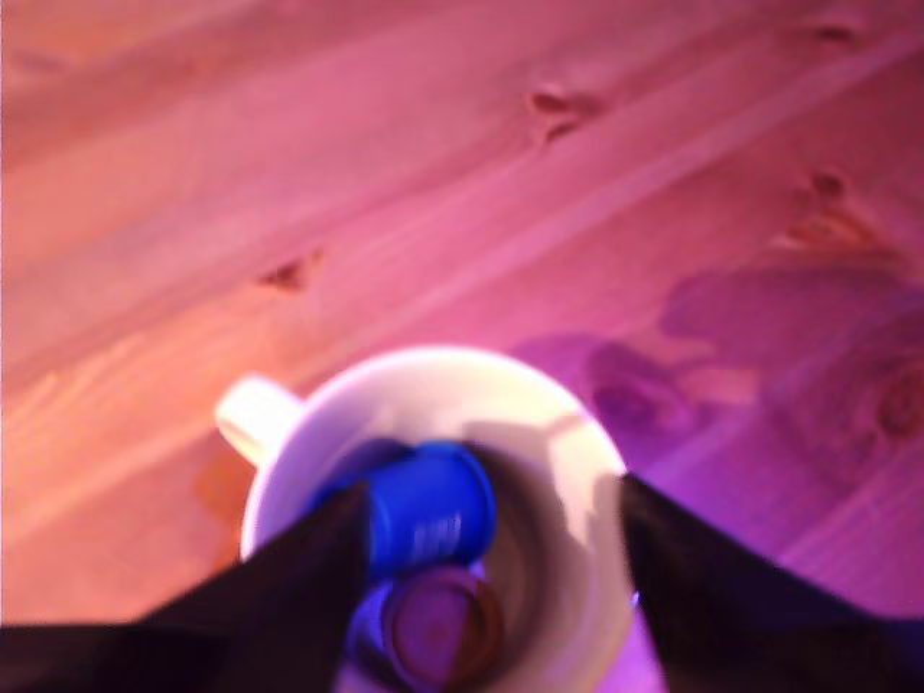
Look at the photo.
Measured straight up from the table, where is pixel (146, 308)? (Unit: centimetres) 0.0
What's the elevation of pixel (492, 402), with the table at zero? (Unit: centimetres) 6.8
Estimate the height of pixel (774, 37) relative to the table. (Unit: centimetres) 0.0
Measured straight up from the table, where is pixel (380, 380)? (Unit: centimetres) 7.7
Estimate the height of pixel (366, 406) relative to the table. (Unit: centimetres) 6.9
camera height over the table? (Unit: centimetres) 21.6
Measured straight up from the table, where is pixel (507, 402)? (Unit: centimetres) 7.0
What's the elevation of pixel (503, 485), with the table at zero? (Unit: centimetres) 3.2
